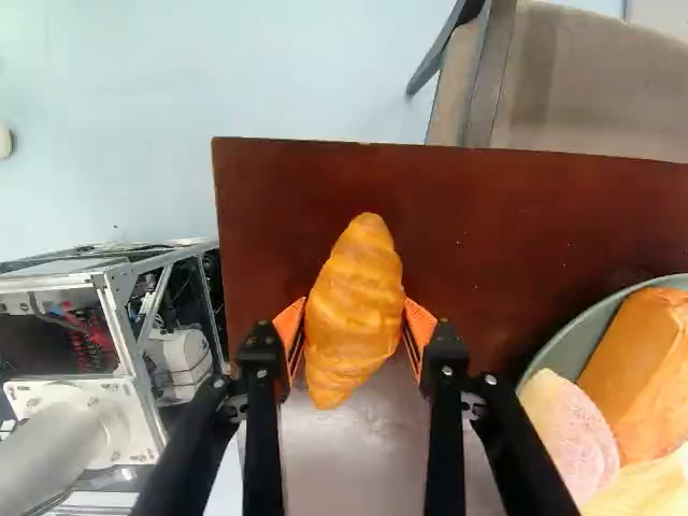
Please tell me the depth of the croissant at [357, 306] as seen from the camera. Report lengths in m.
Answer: Maybe 0.16 m.
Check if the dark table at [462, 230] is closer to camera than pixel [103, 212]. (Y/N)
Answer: Y
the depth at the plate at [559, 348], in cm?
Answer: It's 21 cm away.
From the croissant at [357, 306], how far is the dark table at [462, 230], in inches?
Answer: Close to 4 in.
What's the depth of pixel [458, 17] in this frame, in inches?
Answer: The camera is 16 in from pixel [458, 17].
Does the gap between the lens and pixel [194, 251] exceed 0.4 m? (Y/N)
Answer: Y
